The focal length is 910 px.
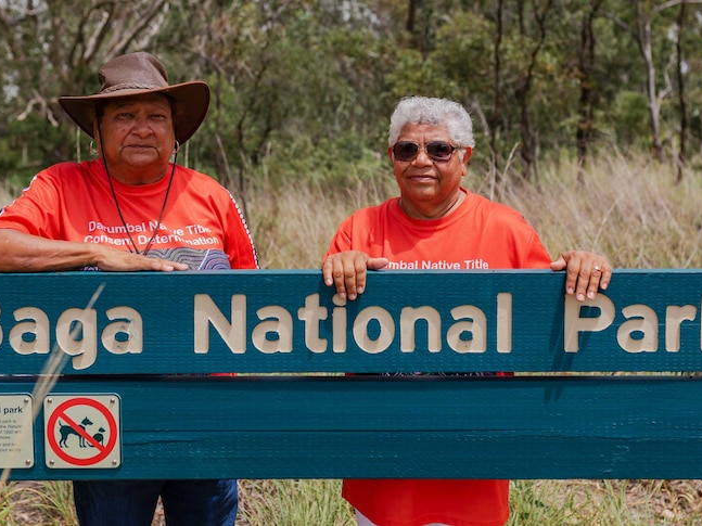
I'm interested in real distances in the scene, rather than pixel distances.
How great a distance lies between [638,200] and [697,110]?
2378cm

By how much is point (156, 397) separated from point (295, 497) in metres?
1.25

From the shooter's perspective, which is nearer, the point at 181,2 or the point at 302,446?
the point at 302,446

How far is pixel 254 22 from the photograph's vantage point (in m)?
12.6

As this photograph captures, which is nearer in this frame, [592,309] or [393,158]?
[592,309]

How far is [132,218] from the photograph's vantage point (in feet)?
7.89

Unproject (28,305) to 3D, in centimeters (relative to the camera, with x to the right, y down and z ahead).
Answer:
(-71, 9, 198)

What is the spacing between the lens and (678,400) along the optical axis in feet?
6.63

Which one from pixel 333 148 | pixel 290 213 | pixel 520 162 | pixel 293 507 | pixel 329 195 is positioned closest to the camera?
pixel 293 507

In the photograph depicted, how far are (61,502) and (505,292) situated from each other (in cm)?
199

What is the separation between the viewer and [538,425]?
2.03 m

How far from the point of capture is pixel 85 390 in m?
2.00

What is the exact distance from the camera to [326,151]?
15127mm

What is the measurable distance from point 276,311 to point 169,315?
0.23 metres

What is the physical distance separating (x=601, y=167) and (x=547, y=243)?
2789 millimetres

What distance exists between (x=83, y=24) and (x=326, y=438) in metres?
12.8

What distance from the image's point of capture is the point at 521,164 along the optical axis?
9288mm

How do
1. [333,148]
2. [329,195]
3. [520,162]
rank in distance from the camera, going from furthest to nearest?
[333,148]
[520,162]
[329,195]

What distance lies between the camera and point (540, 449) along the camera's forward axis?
2.04m

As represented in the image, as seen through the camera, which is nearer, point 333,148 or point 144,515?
point 144,515

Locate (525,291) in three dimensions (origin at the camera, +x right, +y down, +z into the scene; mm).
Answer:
(382, 62, 1993)

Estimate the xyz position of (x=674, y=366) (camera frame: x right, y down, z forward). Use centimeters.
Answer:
(70, 22, 199)

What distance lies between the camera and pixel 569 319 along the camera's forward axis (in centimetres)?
199
